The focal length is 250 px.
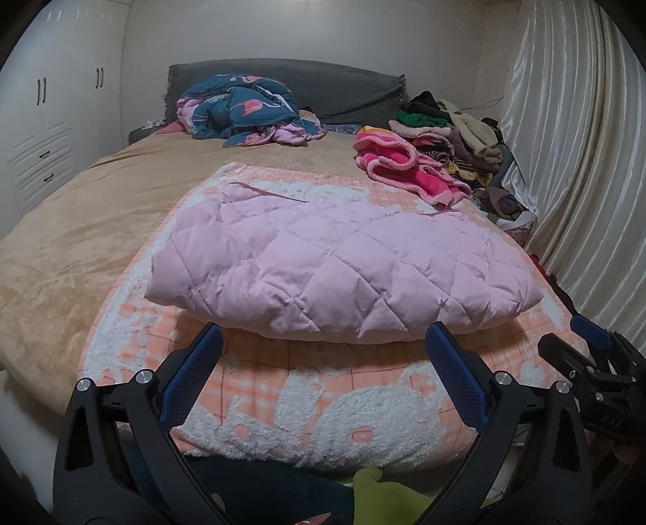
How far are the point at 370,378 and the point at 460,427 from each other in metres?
0.15

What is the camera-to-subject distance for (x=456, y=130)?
1517 mm

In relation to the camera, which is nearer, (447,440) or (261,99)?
(447,440)

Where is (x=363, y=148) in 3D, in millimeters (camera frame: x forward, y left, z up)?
(1034, -188, 493)

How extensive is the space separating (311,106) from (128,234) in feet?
6.16

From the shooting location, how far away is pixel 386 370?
0.29 metres

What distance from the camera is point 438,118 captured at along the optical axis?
5.195 ft

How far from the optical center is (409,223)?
1.318ft

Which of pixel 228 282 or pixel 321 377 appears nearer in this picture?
pixel 228 282

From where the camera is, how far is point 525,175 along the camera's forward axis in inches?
54.81

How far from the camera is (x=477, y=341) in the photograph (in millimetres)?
328

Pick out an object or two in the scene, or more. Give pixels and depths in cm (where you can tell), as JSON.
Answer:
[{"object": "peach bear-print blanket", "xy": [323, 408], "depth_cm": 24.5}, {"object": "bed", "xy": [81, 226]}, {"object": "bright pink fleece garment", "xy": [400, 166], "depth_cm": 84.6}, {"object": "grey headboard", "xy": [335, 85], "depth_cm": 173.7}, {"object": "white curtain", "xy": [573, 133]}, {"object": "crumpled teal flamingo-print quilt", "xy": [246, 109], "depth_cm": 109.0}]

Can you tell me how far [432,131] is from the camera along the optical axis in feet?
5.06

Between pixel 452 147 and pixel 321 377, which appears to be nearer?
pixel 321 377

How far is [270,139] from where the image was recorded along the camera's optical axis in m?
1.17

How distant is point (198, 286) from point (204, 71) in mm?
2281

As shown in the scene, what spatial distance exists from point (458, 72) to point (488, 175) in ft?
4.03

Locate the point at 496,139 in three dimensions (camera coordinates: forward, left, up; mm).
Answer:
(1515, -1457, 985)
